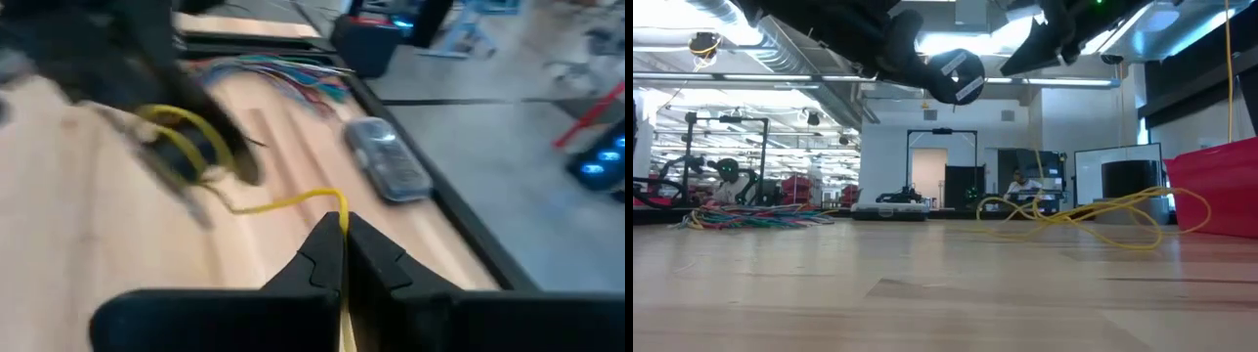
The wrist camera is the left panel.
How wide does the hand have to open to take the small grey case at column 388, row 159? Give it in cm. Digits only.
8
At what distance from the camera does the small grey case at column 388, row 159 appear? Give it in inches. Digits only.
17
